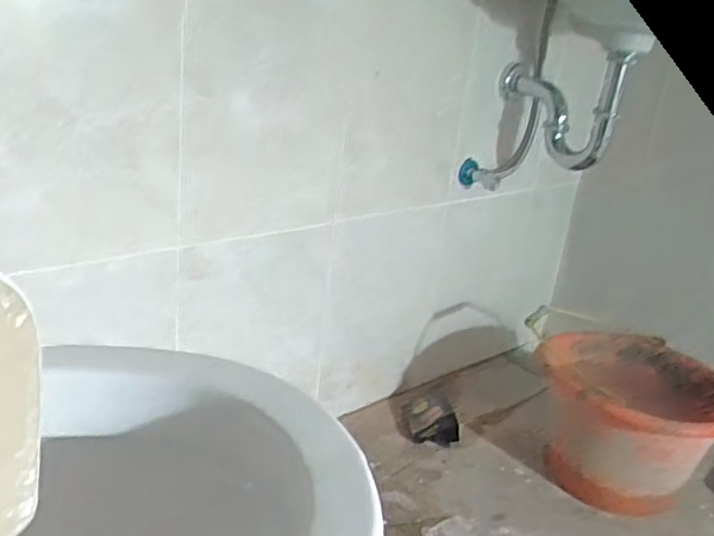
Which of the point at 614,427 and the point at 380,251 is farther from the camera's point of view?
the point at 380,251

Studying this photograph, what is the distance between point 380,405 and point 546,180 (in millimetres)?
550

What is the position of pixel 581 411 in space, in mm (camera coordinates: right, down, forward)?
(330, 211, 1016)

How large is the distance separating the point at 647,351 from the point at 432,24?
65.8cm

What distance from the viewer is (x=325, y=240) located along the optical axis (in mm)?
1018

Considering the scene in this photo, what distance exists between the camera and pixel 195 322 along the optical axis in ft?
2.94

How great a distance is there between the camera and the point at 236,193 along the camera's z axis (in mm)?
892

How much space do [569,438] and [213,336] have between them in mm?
558

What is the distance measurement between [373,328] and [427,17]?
1.626ft

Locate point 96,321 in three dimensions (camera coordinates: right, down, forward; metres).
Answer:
(-0.303, 0.062, 0.804)

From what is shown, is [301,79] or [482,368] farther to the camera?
[482,368]

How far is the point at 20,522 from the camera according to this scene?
1.185 feet

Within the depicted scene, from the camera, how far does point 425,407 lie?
46.35 inches

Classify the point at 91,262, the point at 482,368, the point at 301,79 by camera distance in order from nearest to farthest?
the point at 91,262, the point at 301,79, the point at 482,368

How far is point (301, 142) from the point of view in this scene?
0.94 metres

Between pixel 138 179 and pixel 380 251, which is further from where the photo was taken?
pixel 380 251

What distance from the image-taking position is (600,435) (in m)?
0.98

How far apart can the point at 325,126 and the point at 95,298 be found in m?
0.38

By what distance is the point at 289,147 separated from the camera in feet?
3.03

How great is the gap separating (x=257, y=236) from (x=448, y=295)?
0.45 meters

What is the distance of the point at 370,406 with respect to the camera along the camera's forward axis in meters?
1.22

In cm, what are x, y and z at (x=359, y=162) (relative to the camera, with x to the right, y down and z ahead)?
(0.4, -15.7, 102.9)

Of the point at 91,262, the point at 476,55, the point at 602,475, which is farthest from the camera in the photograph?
the point at 476,55
